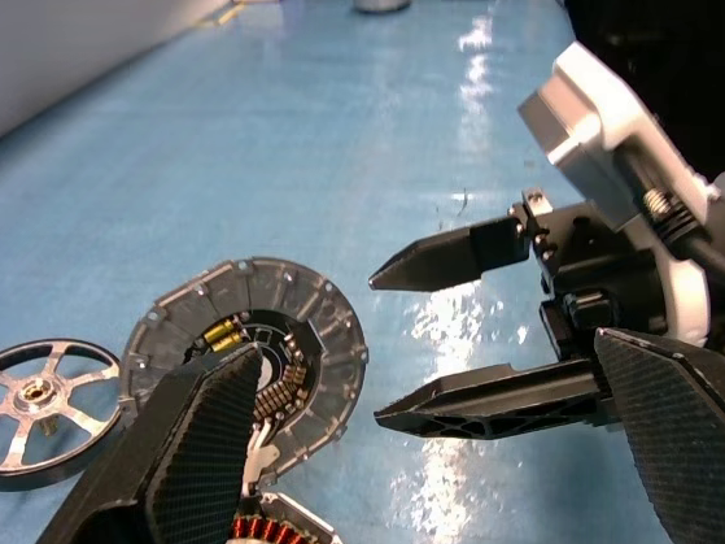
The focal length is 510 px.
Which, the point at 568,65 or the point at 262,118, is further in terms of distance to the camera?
the point at 262,118

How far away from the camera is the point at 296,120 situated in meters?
0.497

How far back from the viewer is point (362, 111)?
504mm

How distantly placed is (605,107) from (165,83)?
0.572 metres

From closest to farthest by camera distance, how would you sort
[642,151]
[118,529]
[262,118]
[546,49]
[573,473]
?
[118,529] < [642,151] < [573,473] < [262,118] < [546,49]

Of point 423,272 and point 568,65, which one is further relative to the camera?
point 423,272

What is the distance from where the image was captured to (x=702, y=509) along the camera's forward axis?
2.83 inches

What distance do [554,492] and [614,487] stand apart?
1.03 inches

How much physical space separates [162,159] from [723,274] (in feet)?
1.444

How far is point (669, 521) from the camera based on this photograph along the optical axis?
82 mm

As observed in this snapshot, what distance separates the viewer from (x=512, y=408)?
15.2 centimetres

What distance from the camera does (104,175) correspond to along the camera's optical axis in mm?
446

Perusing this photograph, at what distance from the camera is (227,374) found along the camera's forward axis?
88mm

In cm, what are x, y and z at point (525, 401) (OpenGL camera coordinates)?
(4.9, -3.9, -15.2)

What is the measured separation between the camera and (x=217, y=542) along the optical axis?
7.9 cm

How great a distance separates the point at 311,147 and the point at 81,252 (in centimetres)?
20.3

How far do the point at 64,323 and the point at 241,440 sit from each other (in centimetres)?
28.6

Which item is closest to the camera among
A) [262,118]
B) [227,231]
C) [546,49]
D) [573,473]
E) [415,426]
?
[415,426]

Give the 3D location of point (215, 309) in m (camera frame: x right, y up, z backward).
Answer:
(-0.047, -0.012, -0.166)

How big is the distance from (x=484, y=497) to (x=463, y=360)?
0.241 ft

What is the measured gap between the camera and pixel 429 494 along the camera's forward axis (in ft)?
0.729

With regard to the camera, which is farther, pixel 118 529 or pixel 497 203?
pixel 497 203

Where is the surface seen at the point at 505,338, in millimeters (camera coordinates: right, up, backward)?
(79, -36, -279)
